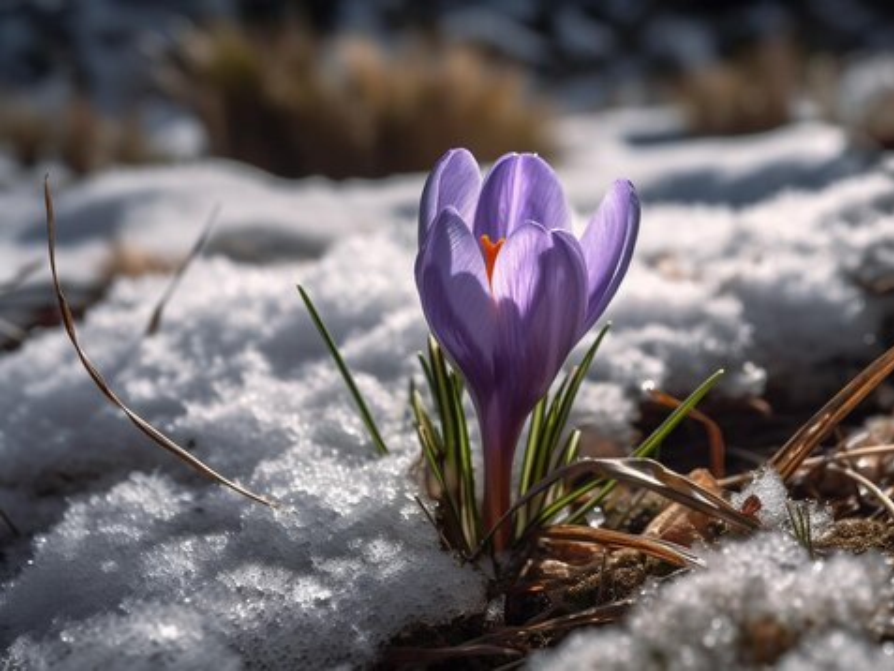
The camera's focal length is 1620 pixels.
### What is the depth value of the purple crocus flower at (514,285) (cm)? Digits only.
39.3

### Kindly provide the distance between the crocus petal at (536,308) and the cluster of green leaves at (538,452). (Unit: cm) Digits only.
6.0

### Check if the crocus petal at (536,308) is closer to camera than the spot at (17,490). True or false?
true

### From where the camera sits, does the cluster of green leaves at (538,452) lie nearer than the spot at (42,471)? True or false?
true

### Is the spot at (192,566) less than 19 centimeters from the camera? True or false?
false

